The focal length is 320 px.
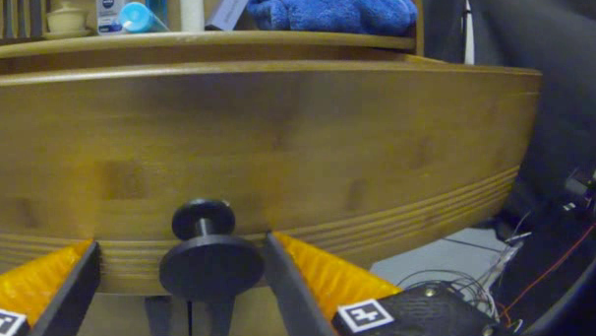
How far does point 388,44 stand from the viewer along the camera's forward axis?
1.066 ft

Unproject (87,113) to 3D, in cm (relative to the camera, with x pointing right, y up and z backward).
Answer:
(-7.8, 2.2, -10.0)

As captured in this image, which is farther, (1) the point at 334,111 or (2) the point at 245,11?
(2) the point at 245,11

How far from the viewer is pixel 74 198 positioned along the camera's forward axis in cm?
11.4

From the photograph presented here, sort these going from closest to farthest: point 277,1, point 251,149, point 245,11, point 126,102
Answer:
1. point 126,102
2. point 251,149
3. point 277,1
4. point 245,11

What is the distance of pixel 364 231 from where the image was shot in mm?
185

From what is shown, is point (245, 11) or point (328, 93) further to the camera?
point (245, 11)

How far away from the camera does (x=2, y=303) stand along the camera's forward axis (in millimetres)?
63

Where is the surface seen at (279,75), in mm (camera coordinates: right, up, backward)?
(-6, 41, -121)

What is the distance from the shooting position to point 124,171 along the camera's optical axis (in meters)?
0.12

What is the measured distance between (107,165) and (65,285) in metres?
0.06

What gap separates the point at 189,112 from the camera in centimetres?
11.5

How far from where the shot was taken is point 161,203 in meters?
0.13

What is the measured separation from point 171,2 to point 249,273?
22.85 inches

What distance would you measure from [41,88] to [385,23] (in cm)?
32.4

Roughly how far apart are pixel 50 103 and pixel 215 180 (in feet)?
0.25

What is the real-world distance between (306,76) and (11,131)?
0.410ft

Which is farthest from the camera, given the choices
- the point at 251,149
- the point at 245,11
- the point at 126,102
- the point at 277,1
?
the point at 245,11

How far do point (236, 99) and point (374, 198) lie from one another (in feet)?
0.33

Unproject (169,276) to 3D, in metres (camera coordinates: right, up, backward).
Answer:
(-0.048, -0.053, -0.119)

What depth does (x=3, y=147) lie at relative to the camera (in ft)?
0.30

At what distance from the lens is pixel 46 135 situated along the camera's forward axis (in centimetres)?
9.7

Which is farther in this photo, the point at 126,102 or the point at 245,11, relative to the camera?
the point at 245,11
